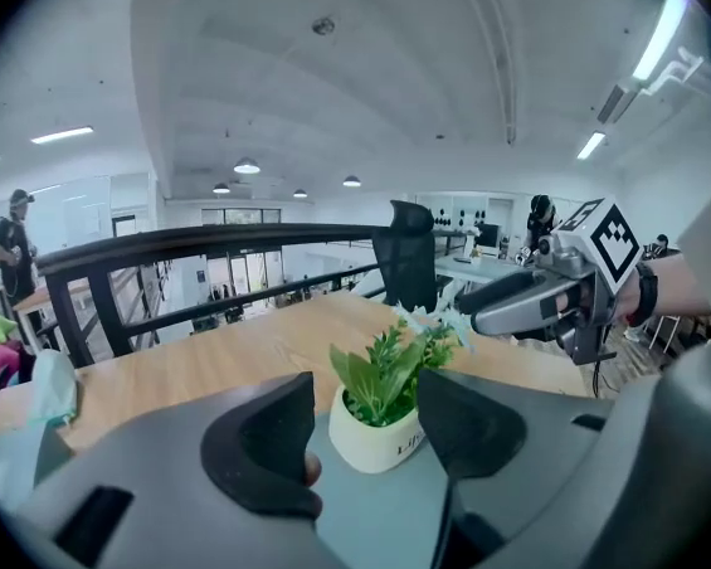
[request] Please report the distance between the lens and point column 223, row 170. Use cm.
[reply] The camera is 480.4 centimetres from point column 223, row 170.
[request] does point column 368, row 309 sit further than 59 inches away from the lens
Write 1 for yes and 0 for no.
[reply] 0
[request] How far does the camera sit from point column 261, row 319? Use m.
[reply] It's 0.518 metres away.
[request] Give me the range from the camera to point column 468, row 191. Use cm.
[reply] Looks like 451.3 centimetres.
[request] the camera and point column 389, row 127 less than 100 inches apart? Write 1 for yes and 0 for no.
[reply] 0
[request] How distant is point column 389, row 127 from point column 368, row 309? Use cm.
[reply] I get 512.5 centimetres.
